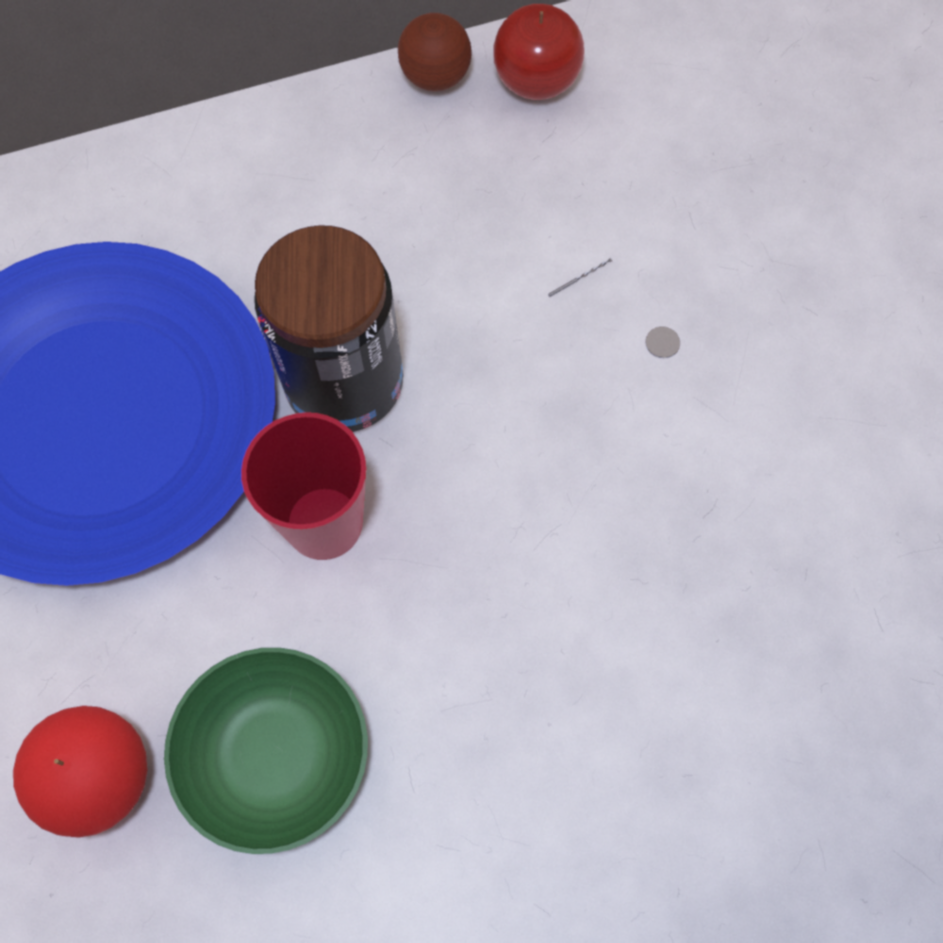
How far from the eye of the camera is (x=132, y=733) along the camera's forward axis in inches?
28.03

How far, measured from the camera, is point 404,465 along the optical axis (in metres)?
0.819

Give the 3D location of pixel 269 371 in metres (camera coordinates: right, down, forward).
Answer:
(-0.139, -0.069, 0.819)

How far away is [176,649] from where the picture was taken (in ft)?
2.539

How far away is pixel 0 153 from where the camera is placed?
1.366 meters

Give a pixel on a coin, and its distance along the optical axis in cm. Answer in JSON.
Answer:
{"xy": [662, 342], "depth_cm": 84.9}

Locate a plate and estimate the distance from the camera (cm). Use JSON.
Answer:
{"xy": [121, 408], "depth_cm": 83.0}

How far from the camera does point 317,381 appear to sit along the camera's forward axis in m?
0.743

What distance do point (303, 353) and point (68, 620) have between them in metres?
0.245

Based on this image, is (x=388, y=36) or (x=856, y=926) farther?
(x=388, y=36)

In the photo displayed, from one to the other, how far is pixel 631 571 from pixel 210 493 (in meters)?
0.285

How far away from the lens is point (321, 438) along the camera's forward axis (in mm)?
744

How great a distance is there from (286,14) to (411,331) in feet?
2.080

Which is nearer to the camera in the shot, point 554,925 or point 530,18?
point 554,925

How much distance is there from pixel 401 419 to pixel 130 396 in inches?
7.50

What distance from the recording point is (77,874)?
725 mm

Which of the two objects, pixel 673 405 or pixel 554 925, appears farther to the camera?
pixel 673 405

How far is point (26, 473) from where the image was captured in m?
0.813

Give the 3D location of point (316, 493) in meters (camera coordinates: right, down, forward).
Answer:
(-0.105, 0.015, 0.807)
